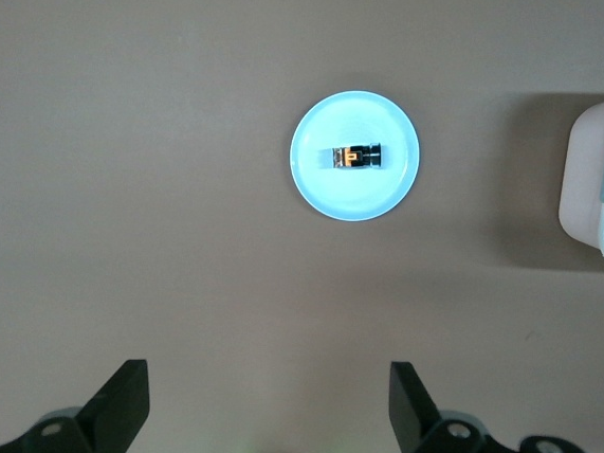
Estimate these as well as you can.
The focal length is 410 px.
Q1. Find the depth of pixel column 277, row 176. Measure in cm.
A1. Around 62.1 centimeters.

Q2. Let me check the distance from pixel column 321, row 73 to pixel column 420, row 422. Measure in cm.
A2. Around 55.4 centimeters.

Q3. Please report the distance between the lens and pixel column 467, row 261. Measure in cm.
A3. Around 63.0 centimeters.

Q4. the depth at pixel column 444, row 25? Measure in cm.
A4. Around 57.8 centimeters.

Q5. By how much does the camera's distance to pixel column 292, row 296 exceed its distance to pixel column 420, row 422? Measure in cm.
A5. Around 53.5 centimeters.

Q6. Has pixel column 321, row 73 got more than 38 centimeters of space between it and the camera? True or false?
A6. True.

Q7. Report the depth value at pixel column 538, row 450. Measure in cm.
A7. Around 9.7 centimeters.

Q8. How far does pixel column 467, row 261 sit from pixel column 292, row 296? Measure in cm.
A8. Around 27.5 centimeters.

